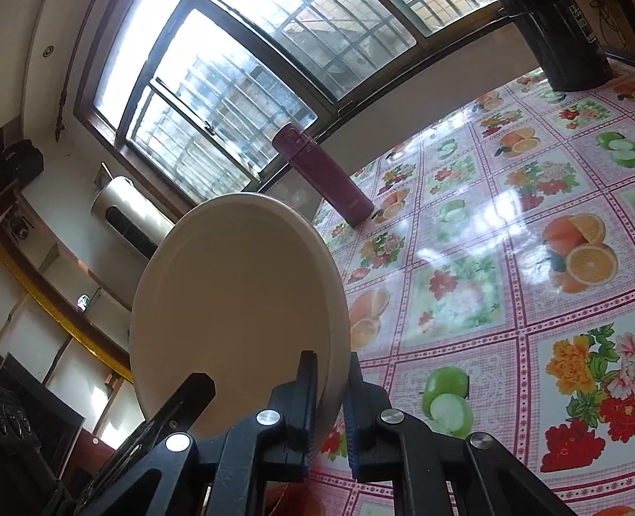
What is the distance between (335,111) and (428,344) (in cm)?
142.6

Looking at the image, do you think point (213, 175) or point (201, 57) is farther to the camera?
point (213, 175)

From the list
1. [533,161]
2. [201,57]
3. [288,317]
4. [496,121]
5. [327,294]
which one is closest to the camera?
[327,294]

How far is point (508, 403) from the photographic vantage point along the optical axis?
146mm

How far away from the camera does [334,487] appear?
0.187 m

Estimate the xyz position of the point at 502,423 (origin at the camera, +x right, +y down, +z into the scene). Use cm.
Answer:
(11.8, 10.2, 13.8)

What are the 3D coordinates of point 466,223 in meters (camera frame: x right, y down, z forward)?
(0.172, -0.043, 0.310)

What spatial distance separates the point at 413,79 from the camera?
105.9 centimetres

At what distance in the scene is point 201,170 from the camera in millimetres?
1951

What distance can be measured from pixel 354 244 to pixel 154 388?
39.7 cm

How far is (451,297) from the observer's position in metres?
0.255

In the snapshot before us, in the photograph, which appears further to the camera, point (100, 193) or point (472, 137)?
point (100, 193)

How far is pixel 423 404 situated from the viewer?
19.7 cm

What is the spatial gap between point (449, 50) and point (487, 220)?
1.098 metres

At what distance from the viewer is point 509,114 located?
40.6 cm

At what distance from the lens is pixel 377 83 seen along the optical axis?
1227mm

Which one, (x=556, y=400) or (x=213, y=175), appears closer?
(x=556, y=400)

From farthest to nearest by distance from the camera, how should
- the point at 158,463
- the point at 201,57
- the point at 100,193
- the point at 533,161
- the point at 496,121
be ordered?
the point at 100,193 → the point at 201,57 → the point at 496,121 → the point at 533,161 → the point at 158,463

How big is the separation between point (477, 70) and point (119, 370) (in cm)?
257.4

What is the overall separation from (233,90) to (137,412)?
2.144 meters

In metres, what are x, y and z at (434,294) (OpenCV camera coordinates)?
(0.116, 0.035, 0.276)

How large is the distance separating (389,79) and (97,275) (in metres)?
2.126

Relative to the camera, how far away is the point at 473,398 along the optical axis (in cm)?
16.9
